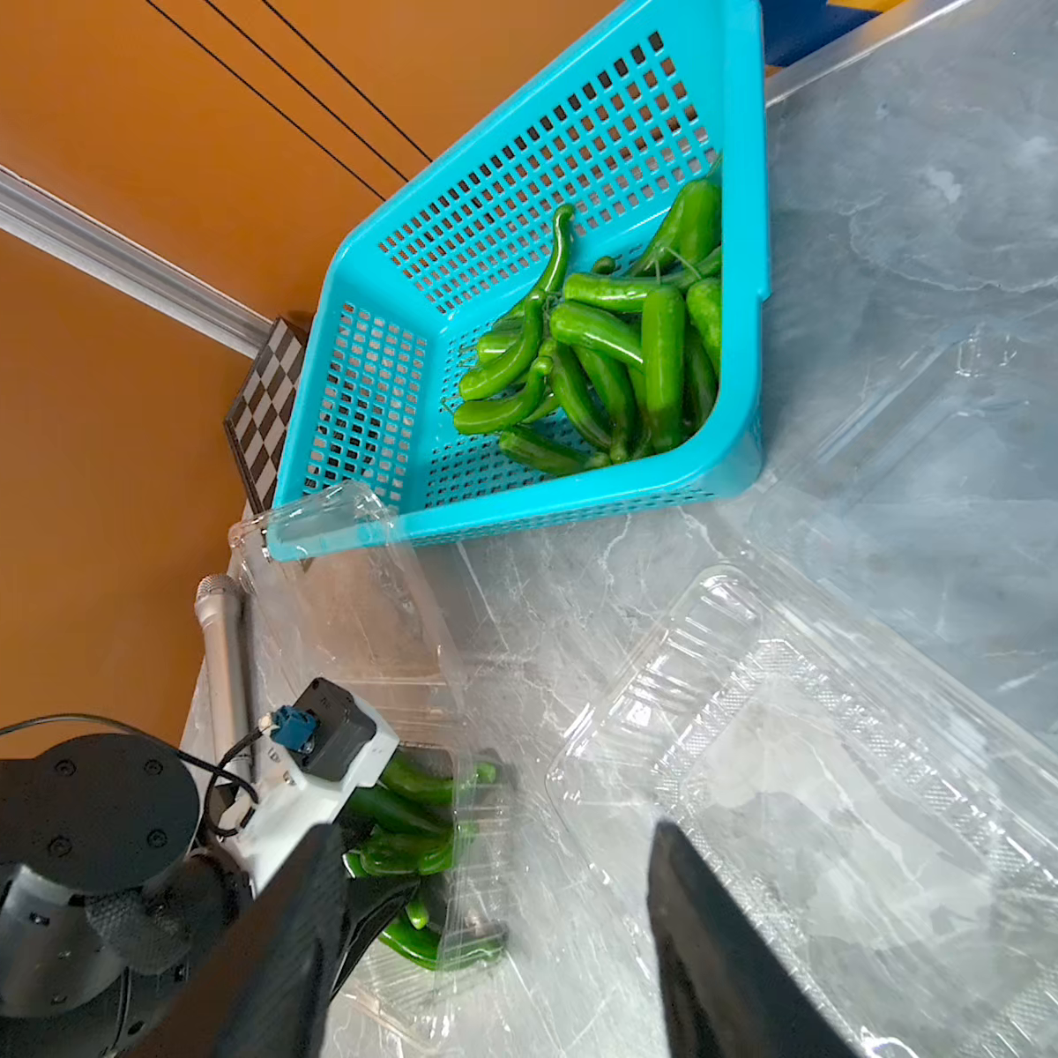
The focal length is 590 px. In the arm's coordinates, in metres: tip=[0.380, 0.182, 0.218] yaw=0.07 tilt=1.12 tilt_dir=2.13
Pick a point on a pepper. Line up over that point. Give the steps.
Pepper: pixel (664, 306)
Going straight down, the gripper lands at: (861, 843)
Error right in the image ~ -0.022 m
Error up in the image ~ 0.231 m
Image right, in the arm's axes = (cos(yaw), sin(yaw)) = (cos(0.07), sin(0.07)) = (0.998, 0.070)
Image up, in the arm's axes = (-sin(yaw), cos(yaw)) = (-0.070, 0.998)
Move = error right * image right + error up * image up = -0.022 * (0.998, 0.070) + 0.231 * (-0.070, 0.998) = (-0.038, 0.229) m
Goal = tip + move = (0.380, 0.182) + (-0.038, 0.229) = (0.342, 0.411) m
Length of the move = sqrt((-0.038)**2 + 0.229**2) = 0.232 m
Lined up already (within 0.02 m)? 0.232 >= 0.02, so no
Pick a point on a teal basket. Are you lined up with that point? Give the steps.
Teal basket: pixel (641, 108)
Going straight down, the gripper lands at: (861, 843)
Error right in the image ~ -0.013 m
Error up in the image ~ 0.360 m
Image right, in the arm's axes = (cos(yaw), sin(yaw)) = (cos(0.07), sin(0.07)) = (0.998, 0.070)
Image up, in the arm's axes = (-sin(yaw), cos(yaw)) = (-0.070, 0.998)
Move = error right * image right + error up * image up = -0.013 * (0.998, 0.070) + 0.360 * (-0.070, 0.998) = (-0.038, 0.358) m
Goal = tip + move = (0.380, 0.182) + (-0.038, 0.358) = (0.342, 0.540) m
Length of the move = sqrt((-0.038)**2 + 0.358**2) = 0.360 m
Lined up (within 0.02 m)? 0.360 >= 0.02, so no
